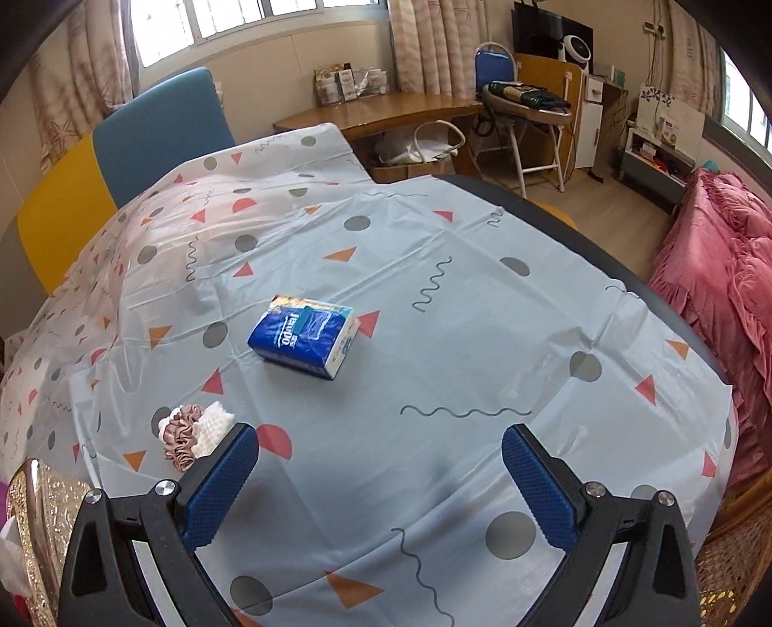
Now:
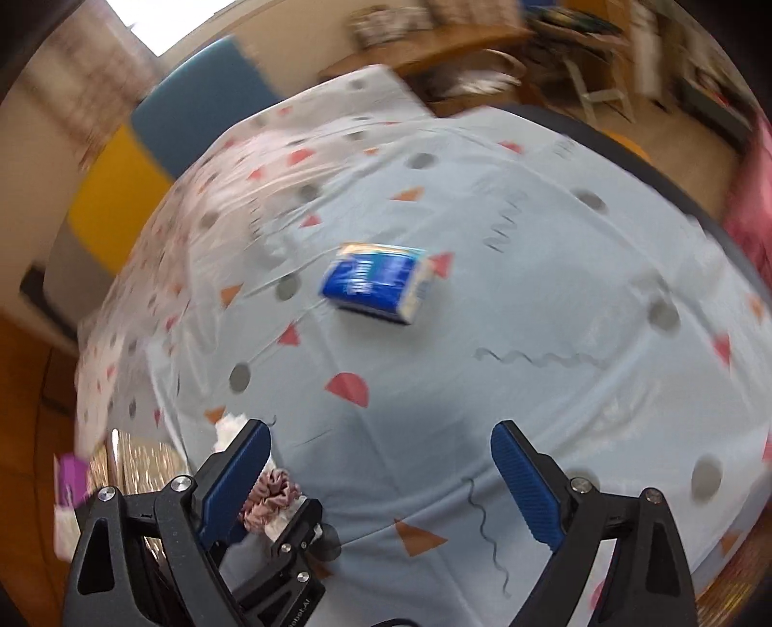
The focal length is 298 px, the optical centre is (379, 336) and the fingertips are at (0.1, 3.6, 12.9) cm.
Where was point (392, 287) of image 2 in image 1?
[318, 342]
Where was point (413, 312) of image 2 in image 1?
[338, 368]
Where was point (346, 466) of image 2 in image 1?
[272, 518]
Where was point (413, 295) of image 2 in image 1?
[338, 351]
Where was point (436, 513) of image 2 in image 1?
[369, 564]
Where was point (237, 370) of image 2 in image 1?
[159, 413]
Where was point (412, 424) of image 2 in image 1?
[337, 477]
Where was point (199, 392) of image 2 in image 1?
[119, 432]
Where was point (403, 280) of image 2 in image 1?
[329, 335]
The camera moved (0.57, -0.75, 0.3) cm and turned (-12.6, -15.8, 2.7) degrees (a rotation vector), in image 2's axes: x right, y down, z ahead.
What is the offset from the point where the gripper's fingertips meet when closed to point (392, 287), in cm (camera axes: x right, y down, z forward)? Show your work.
In image 1: (318, 342)
Lens distortion: too large to triangulate
Depth ~ 20.5 cm
Right of the camera = (x - centre x) * depth / focal length = (392 - 379) * 20.5 / 298 = 0.9 cm
Down from the camera = (y - centre y) * depth / focal length = (287 - 336) * 20.5 / 298 = -3.4 cm
Offset = (right, down, depth) - fingertips = (0.9, -3.4, 20.5) - (0.1, 3.6, 12.9) = (0.8, -7.0, 7.6) cm
Would the fingertips close on that exact spot? no
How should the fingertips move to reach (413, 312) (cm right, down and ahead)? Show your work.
In image 1: (338, 368)
Lens distortion: small
Without the rotation = (338, 368) rotated by (12.6, 15.8, -2.7) degrees = (421, 302)
Shift in y = 302 - 312 = -10 px
Pixels from centre = 302 - 336 = -34 px
Depth = (focal length * move down - pixels from centre * move ahead) / shift = (298 * (-0.75) - (-34) * 0.3) / (-10) = (-223.5 - (-10.2)) / (-10) = -213.3 / (-10) = 21.3 cm
Right of the camera = (x - centre x) * depth / focal length = (413 - 379) * 21.3 / 298 = 2.4 cm
Down from the camera = (y - centre y) * depth / focal length = (312 - 336) * 21.3 / 298 = -1.7 cm
Offset = (right, down, depth) - fingertips = (2.4, -1.7, 21.3) - (0.1, 3.6, 12.9) = (2.3, -5.3, 8.4) cm
Would the fingertips close on that exact spot? no
